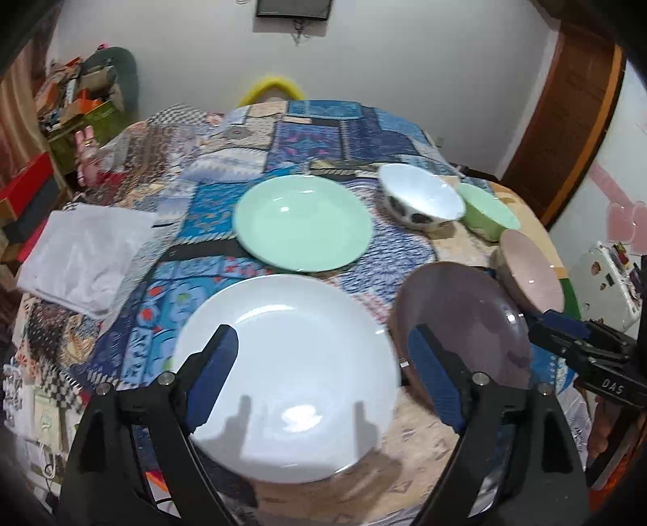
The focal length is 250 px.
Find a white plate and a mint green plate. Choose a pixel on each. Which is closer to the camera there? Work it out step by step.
White plate: at (291, 372), depth ≈ 19.9 cm
Mint green plate: at (303, 220), depth ≈ 33.0 cm
Comparison: 19.9 < 33.0
Answer: white plate
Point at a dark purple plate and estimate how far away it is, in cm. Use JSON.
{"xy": [464, 331], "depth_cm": 23.4}
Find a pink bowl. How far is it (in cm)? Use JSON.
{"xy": [530, 275], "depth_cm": 30.9}
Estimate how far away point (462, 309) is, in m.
0.25
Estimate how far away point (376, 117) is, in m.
0.71
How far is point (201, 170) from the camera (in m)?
0.48
